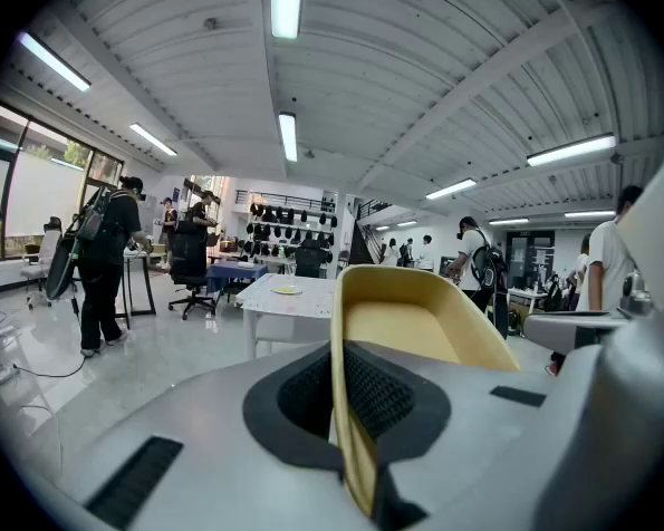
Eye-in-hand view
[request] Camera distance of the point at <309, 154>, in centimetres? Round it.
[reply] 251 centimetres
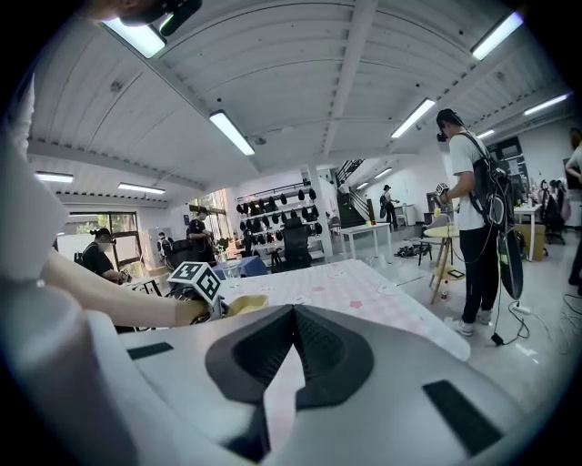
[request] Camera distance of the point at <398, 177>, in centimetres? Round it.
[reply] 428 centimetres
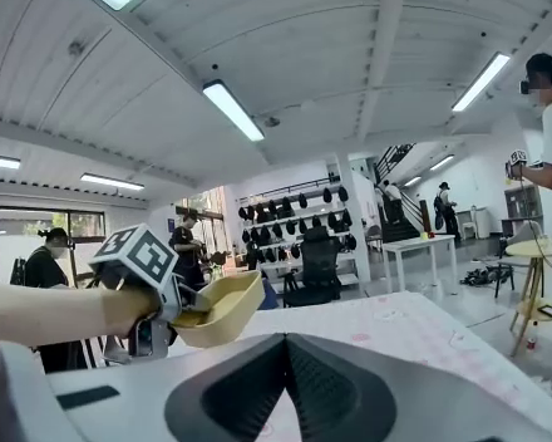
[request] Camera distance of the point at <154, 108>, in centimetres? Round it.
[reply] 201 centimetres
